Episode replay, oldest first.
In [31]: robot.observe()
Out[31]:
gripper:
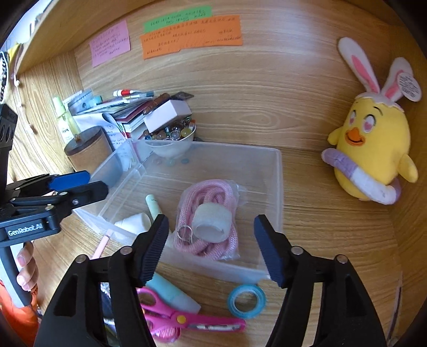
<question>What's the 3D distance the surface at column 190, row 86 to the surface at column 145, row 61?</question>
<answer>12.3 cm.</answer>
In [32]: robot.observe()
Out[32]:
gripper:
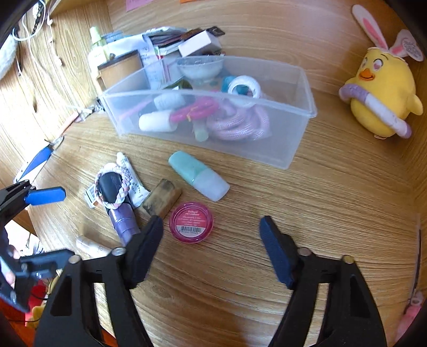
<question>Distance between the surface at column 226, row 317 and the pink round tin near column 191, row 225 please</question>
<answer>7.8 cm.</answer>
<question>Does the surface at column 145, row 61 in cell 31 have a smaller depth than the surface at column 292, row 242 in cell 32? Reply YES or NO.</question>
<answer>NO.</answer>
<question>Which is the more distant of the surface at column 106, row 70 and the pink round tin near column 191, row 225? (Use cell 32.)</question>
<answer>The surface at column 106, row 70.</answer>
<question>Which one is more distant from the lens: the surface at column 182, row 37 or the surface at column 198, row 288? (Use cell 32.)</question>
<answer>The surface at column 182, row 37.</answer>
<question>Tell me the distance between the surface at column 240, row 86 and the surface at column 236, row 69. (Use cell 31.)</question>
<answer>3.3 cm.</answer>
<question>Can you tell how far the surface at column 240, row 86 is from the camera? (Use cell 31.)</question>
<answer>27.2 cm.</answer>
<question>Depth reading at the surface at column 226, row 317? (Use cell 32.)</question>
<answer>8.6 cm.</answer>
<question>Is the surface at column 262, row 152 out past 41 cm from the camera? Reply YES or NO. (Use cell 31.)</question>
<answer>NO.</answer>
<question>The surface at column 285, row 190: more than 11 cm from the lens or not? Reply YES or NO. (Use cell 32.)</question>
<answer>YES.</answer>
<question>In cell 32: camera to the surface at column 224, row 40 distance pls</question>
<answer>28.2 cm.</answer>
